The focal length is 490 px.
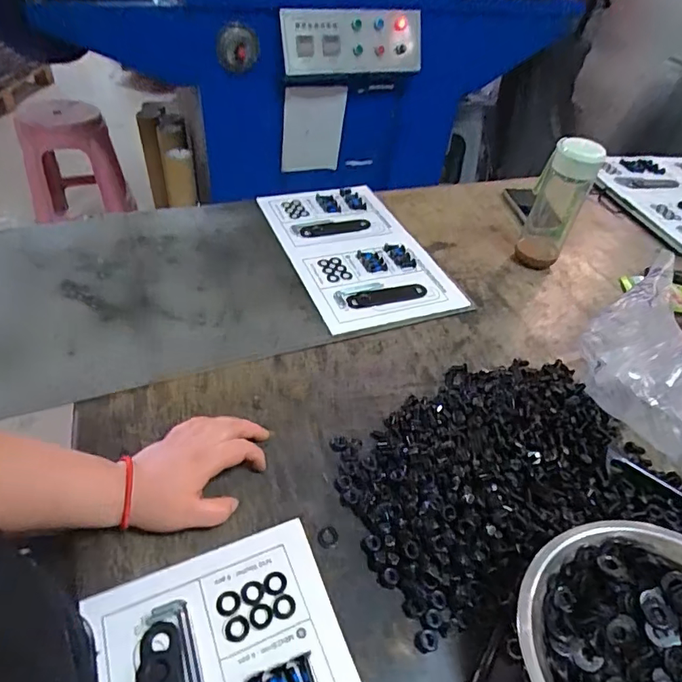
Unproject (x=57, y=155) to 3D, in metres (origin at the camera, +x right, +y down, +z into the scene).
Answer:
(-1.080, -0.708, 1.849)

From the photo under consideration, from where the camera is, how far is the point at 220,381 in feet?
1.904

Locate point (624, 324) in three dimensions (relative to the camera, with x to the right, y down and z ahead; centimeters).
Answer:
(31.2, -1.8, 53.5)

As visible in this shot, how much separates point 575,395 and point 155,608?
1.630 feet

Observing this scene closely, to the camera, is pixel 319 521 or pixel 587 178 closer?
pixel 319 521

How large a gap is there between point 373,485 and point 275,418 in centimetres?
14.0

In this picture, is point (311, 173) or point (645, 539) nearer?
point (645, 539)

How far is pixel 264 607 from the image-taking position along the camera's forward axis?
41.0 cm

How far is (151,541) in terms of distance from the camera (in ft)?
1.454

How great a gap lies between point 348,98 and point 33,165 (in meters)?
1.385

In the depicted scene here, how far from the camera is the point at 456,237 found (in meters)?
0.884

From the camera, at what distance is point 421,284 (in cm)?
74.6

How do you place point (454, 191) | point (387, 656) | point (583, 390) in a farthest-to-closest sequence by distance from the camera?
point (454, 191) → point (583, 390) → point (387, 656)

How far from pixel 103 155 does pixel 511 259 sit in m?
1.580

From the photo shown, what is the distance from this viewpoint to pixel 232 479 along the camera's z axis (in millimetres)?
501

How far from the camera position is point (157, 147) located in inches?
66.09

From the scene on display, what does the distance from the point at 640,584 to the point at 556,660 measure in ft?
0.299

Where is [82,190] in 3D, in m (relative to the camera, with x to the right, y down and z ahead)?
(-1.035, -0.602, 1.944)

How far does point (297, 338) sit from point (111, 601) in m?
0.357

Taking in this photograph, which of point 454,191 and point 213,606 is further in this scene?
point 454,191

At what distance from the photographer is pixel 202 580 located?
0.419 meters

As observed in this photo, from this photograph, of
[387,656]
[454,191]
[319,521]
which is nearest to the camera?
[387,656]

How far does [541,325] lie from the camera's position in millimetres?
716
